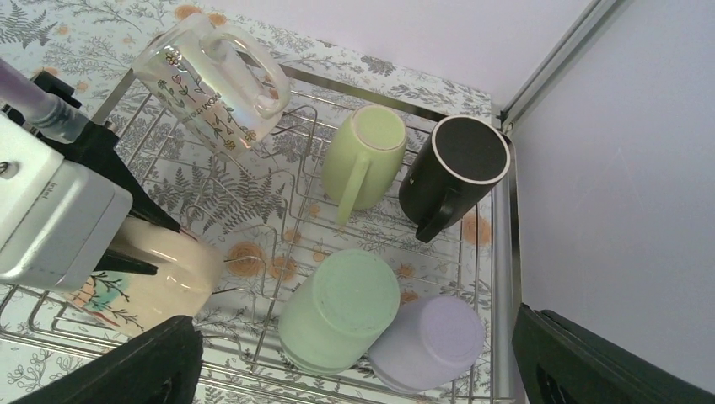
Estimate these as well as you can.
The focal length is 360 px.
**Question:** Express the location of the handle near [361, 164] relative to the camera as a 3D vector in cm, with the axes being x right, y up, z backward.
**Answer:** (0.2, 3.8, -34.1)

